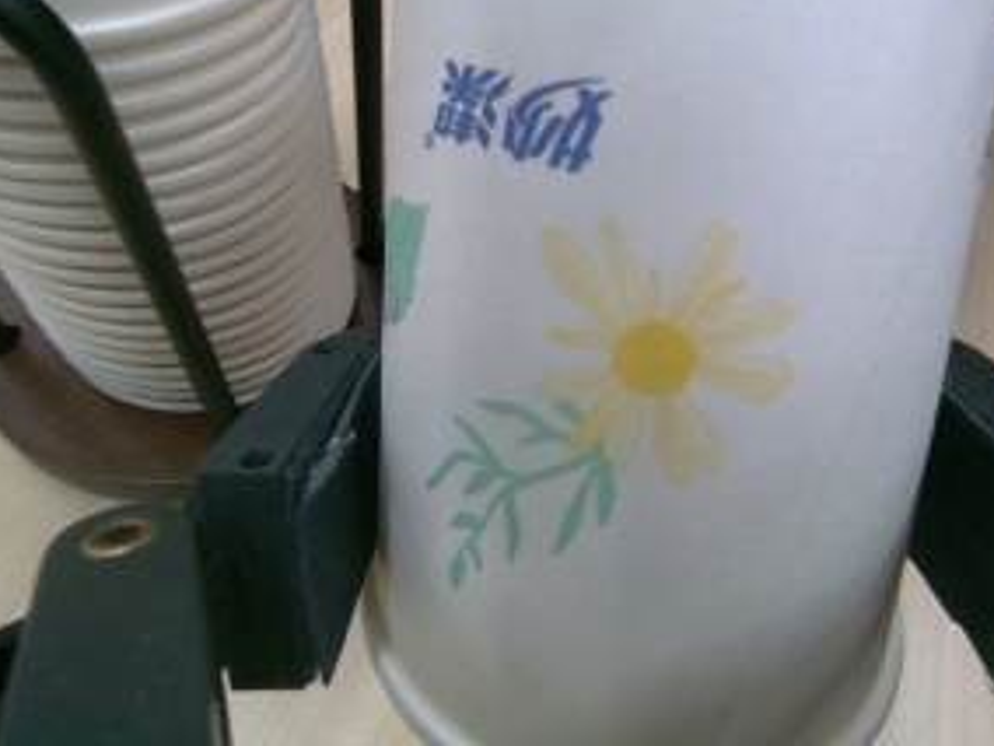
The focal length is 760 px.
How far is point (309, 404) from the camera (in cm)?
7.2
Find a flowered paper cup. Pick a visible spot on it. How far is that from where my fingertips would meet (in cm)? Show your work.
Where the fingertips would meet: at (621, 376), depth: about 11.4 cm
Flowered paper cup: at (656, 341), depth: about 5.2 cm
Forward = object depth - fingertip depth = 5.2 - 11.4 = -6.2 cm
Right of the fingertips: about -0.3 cm
Down from the fingertips: about -0.6 cm
Total distance = sqrt(forward^2 + right^2 + down^2) = sqrt((-6.2)^2 + (-0.3)^2 + (-0.6)^2) = 6.2 cm
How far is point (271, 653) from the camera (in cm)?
6.6
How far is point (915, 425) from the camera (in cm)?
6.1
